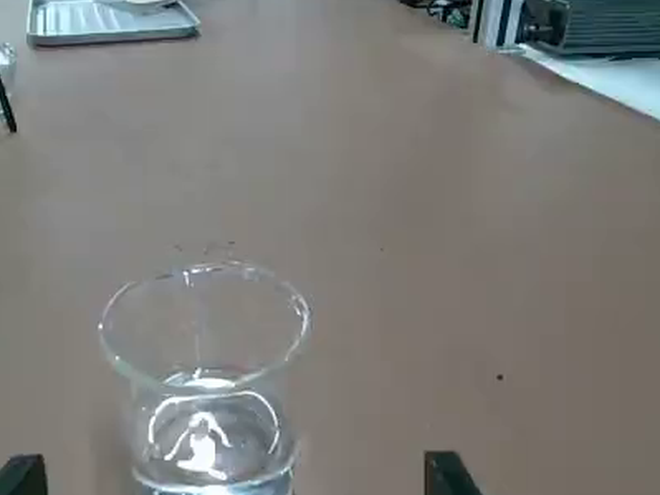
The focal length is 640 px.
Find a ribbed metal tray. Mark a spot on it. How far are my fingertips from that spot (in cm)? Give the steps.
Where the fingertips would meet: pixel (241, 455), depth ≈ 15.6 cm
Ribbed metal tray: pixel (63, 17), depth ≈ 82.1 cm
Ahead = object depth - fingertip depth = 82.1 - 15.6 = 66.5 cm
Right of the fingertips ≈ -26.6 cm
Down from the fingertips ≈ -33.0 cm
Distance = √(ahead² + right² + down²) = √(66.5² + (-26.6)² + (-33.0)²) = 78.9 cm
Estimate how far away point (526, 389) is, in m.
0.256
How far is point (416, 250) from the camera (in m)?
0.347
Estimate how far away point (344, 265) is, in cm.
33.3
